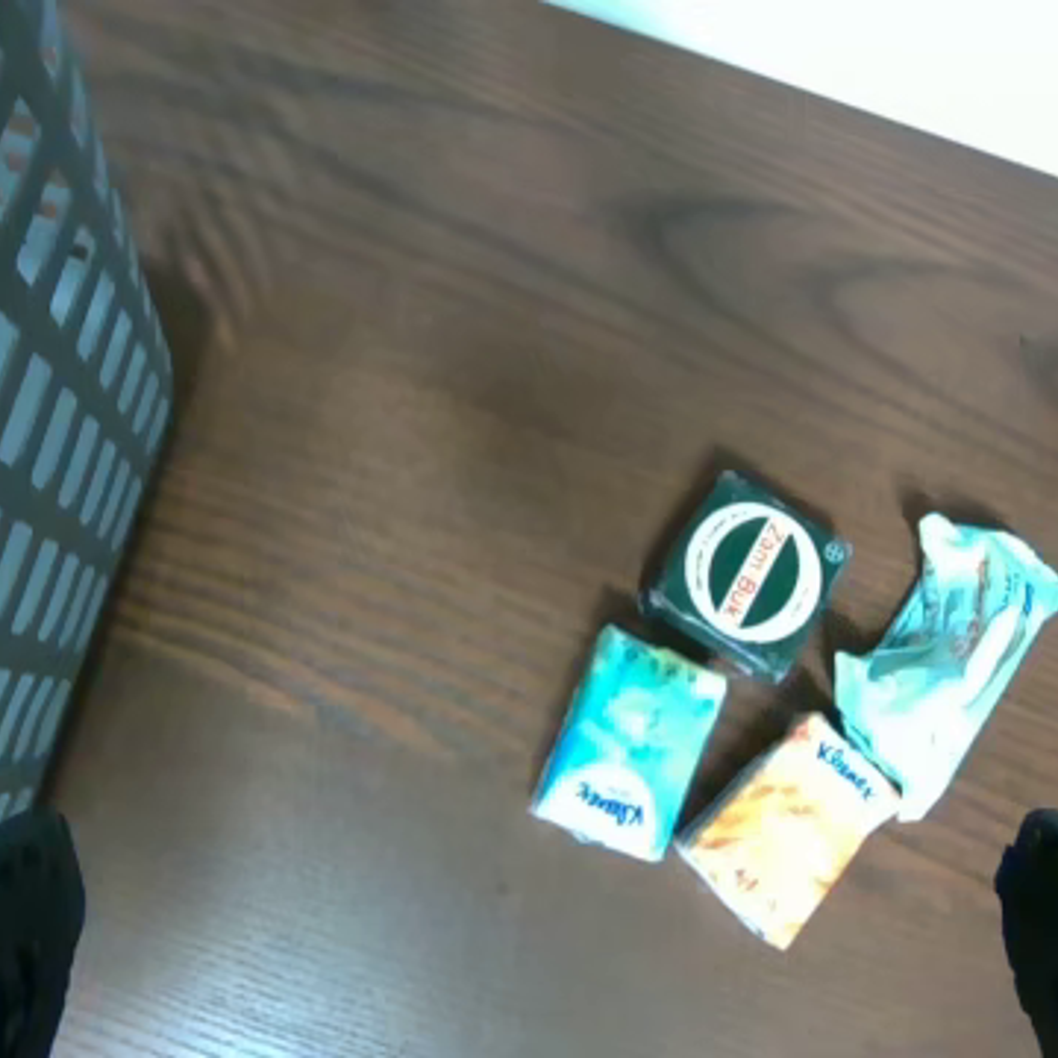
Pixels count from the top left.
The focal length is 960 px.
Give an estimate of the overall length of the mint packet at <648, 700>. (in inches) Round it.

about 3 inches

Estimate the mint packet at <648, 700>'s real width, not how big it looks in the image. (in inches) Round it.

about 2 inches

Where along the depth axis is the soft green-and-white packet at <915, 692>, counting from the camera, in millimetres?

about 363 millimetres

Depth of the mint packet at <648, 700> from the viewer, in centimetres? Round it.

about 36 centimetres

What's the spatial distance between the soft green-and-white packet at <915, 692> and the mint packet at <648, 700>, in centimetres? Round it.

about 10 centimetres

